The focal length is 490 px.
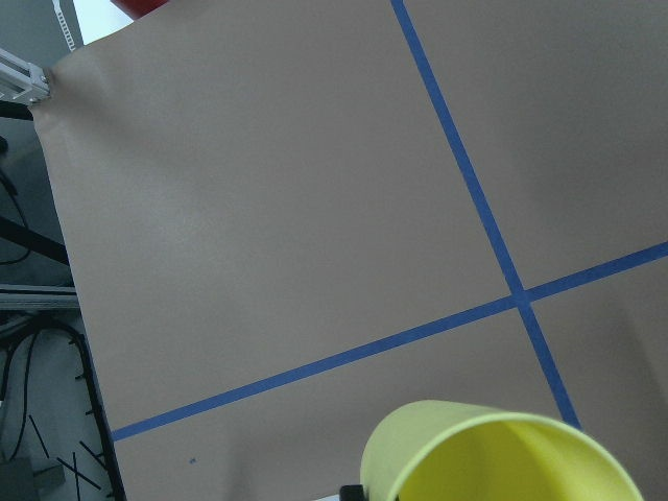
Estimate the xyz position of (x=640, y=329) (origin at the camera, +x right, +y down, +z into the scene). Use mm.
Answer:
(225, 56, 356)

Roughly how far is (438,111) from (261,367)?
27.2cm

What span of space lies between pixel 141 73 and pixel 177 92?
2.02 inches

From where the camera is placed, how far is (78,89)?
1.713ft

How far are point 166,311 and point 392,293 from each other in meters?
0.22

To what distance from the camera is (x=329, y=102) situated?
0.44 meters

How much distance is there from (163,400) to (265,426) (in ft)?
0.35

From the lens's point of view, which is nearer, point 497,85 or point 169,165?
point 497,85

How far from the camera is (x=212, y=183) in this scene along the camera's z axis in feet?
1.53

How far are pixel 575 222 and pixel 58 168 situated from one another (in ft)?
1.66

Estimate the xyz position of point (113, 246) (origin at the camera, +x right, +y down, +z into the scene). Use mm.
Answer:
(-223, -7, 489)

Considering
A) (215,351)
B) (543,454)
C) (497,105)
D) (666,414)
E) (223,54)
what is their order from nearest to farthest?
(543,454)
(666,414)
(497,105)
(215,351)
(223,54)

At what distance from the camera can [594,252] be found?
370 millimetres

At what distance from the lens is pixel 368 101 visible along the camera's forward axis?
43.2 cm

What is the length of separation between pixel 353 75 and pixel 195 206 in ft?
0.63

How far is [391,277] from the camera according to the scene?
0.41m

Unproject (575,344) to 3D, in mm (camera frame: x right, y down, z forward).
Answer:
(182, 69, 367)

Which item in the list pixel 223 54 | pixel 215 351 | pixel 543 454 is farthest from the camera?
pixel 223 54

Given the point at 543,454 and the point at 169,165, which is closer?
the point at 543,454

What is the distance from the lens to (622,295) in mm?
362

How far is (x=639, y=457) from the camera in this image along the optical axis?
348mm

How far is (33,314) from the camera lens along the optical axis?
1379 mm

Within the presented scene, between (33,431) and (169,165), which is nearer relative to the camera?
(169,165)
